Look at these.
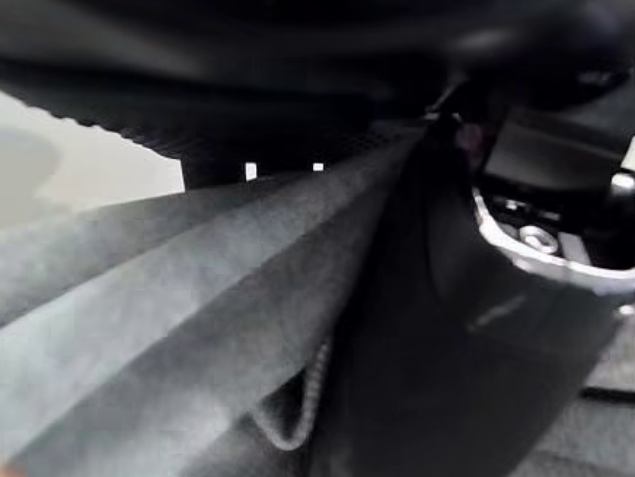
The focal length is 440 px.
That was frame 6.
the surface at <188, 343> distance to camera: 7.3cm.
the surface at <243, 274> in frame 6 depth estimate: 7.4cm.
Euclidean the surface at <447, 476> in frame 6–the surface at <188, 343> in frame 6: 5.2cm.
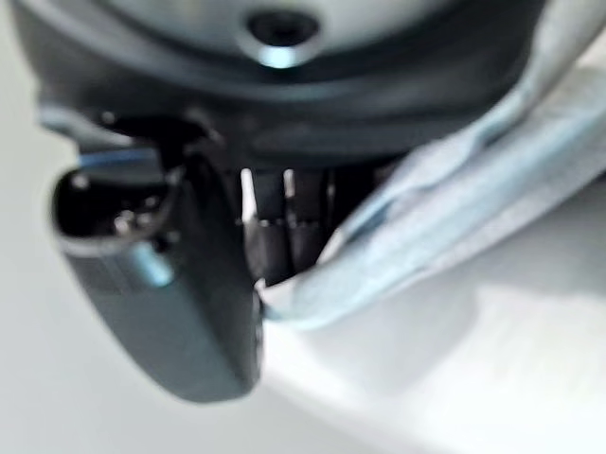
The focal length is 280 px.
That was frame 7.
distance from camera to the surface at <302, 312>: 9.0cm.
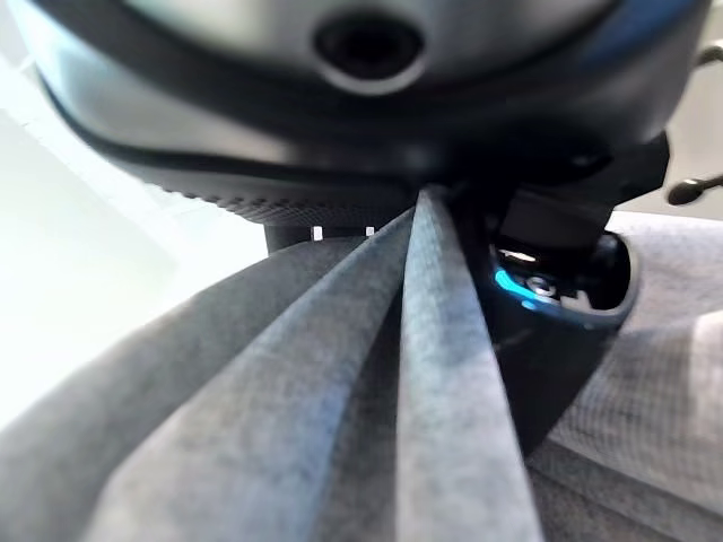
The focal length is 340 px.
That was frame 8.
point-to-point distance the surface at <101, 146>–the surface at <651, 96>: 9.4cm.
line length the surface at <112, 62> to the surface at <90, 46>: 0.3cm.
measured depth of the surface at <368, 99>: 5.8cm.
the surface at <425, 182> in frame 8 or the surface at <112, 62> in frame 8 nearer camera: The surface at <112, 62> in frame 8.
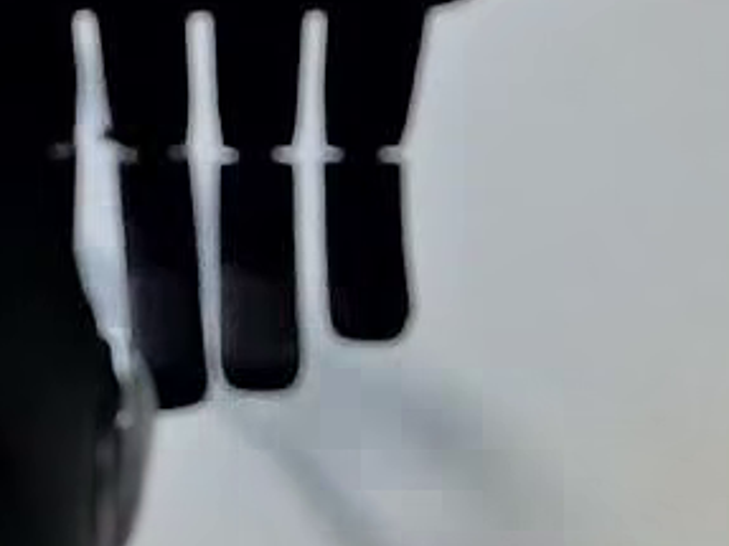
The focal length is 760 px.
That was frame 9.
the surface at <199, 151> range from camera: 29.4cm.
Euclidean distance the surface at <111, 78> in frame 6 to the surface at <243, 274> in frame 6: 3.5cm.
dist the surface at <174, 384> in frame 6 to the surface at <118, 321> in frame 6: 1.4cm.
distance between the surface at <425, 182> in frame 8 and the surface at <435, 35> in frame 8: 2.7cm.
